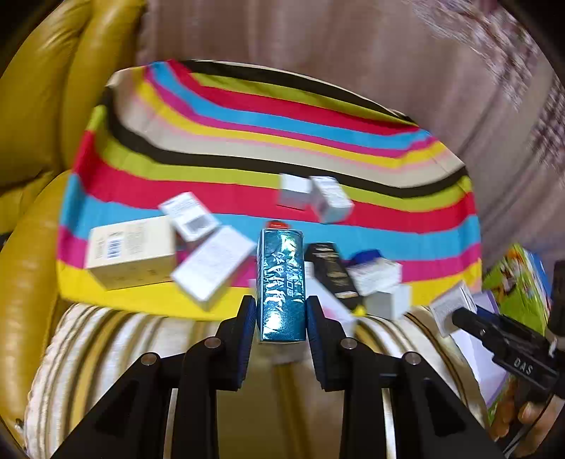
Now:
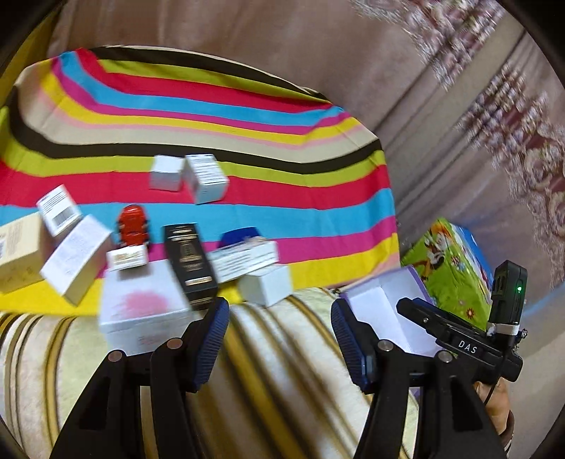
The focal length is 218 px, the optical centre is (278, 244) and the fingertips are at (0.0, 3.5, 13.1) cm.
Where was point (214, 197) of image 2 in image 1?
[339, 218]
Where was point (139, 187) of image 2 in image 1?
[265, 202]
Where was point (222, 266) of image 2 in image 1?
[364, 283]
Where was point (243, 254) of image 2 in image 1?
[378, 274]
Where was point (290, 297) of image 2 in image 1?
[407, 313]
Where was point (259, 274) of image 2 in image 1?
[390, 292]
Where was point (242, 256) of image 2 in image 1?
[377, 275]
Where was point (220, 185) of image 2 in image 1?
[347, 208]
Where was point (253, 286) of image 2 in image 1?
[383, 302]
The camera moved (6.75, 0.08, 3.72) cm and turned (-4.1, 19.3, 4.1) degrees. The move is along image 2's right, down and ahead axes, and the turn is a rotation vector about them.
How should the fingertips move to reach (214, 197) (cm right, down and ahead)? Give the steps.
Match in image 1: (339, 218)
Lens distortion: too large to triangulate
Depth: about 29.4 cm
Right of the camera: about -9.0 cm
Down from the camera: about -6.5 cm
From the fingertips = (right, down, depth) - fingertips = (-9.0, -6.5, 29.4) - (0.0, 3.5, 13.1) = (-9.0, -10.0, 16.3) cm
Between the fingers? no
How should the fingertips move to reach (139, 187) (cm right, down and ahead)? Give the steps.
Match in image 1: (265, 202)
Lens distortion: too large to triangulate
Depth: about 25.2 cm
Right of the camera: about -19.5 cm
Down from the camera: about -7.9 cm
From the fingertips = (right, down, depth) - fingertips = (-19.5, -7.9, 25.2) - (0.0, 3.5, 13.1) = (-19.5, -11.4, 12.1) cm
Between the fingers? no
